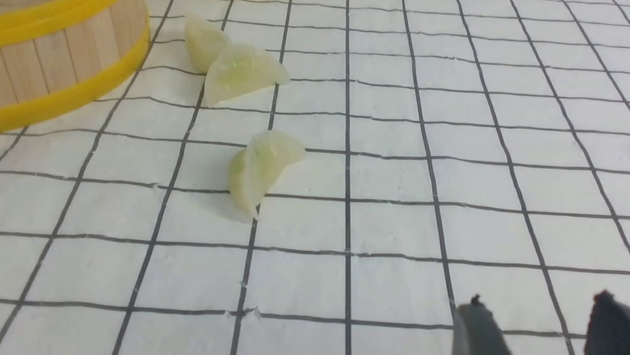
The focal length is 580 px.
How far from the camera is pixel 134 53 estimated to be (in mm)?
400

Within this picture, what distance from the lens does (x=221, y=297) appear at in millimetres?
260

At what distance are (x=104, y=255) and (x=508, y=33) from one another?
13.96 inches

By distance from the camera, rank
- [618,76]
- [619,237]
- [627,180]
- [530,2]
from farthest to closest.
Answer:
[530,2] → [618,76] → [627,180] → [619,237]

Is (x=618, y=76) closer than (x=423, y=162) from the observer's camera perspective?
No

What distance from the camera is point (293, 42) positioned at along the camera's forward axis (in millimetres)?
445

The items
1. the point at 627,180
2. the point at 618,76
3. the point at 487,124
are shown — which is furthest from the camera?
the point at 618,76

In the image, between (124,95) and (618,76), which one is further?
(618,76)

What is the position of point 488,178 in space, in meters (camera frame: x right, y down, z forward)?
(0.099, 0.001, 0.333)

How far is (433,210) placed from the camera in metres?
0.310

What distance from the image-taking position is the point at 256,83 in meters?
0.390

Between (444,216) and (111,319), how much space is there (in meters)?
0.172

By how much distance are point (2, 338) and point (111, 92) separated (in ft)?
0.620

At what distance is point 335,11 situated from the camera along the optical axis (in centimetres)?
48.9

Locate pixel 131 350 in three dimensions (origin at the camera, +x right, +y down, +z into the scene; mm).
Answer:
(-76, 71, 237)

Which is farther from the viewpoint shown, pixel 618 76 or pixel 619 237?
pixel 618 76

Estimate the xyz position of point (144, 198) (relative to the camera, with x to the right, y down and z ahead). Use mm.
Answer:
(-90, 11, 307)

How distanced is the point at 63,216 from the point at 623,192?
30.3 cm

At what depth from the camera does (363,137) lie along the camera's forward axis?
0.358 m

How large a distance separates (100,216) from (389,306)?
0.497 ft

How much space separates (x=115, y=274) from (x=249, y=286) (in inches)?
2.47

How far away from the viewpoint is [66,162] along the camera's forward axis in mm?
325

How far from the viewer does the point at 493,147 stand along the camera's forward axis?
1.167 feet
